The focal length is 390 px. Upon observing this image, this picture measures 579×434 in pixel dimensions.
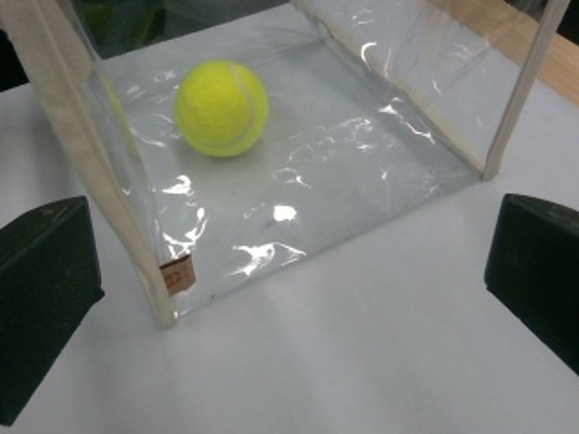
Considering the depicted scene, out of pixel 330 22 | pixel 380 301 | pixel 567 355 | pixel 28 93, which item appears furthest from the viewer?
pixel 330 22

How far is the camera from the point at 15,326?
0.192 ft

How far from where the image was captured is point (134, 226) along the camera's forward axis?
14.8 centimetres

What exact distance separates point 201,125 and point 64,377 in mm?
173

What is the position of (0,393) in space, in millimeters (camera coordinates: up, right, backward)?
(-26, -43, -55)

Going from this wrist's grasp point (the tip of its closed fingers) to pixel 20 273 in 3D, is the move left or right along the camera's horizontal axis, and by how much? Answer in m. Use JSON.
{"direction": "left", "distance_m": 0.044}

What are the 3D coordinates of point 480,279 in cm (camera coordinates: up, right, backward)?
(-3.9, 11.7, -25.0)

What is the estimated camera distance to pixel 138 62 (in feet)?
1.210

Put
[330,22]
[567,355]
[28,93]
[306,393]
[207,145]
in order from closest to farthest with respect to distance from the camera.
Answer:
[567,355] < [306,393] < [207,145] < [28,93] < [330,22]

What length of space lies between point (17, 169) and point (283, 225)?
21.5cm

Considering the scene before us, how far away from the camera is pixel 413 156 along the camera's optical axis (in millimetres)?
303

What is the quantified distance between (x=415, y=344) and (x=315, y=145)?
6.32 inches

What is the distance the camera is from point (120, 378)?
0.700 feet

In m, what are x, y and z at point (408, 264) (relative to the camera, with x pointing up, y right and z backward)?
(-0.030, 0.075, -0.255)

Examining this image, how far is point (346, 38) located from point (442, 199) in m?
0.194

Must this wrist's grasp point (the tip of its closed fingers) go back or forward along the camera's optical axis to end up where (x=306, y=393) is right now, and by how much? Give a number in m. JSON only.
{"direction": "forward", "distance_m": 0.100}

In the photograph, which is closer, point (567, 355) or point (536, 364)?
point (567, 355)

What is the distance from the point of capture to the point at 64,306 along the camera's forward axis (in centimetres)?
7.1

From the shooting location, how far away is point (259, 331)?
230mm

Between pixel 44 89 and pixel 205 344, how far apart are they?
164 mm

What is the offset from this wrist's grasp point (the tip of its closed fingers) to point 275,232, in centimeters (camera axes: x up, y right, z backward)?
(-0.4, -1.1, -15.3)

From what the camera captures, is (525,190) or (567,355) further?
(525,190)

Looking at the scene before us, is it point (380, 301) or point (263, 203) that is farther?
point (263, 203)

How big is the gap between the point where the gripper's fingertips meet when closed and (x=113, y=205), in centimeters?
6.9

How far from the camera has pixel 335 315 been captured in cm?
23.6

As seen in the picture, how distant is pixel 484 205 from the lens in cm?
28.1
